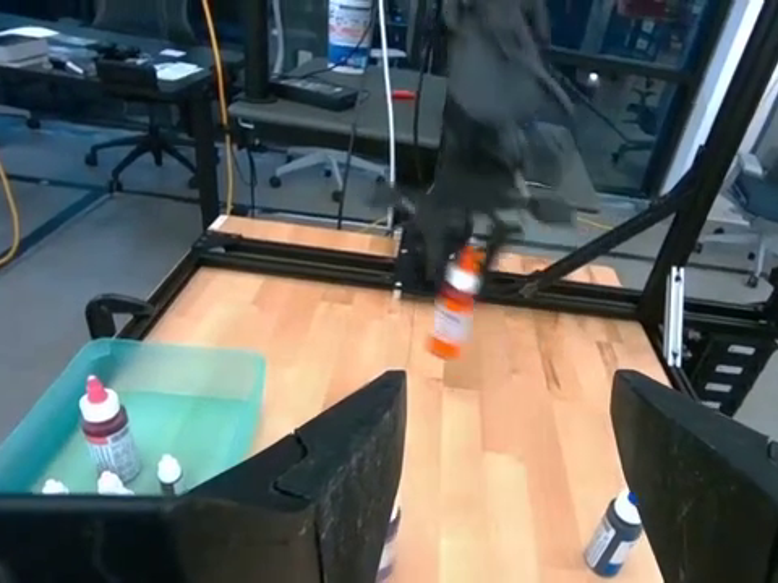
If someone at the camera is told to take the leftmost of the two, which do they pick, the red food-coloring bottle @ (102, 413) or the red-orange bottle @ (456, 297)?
the red food-coloring bottle
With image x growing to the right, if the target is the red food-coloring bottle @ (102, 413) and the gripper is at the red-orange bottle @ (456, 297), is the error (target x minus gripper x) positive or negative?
negative
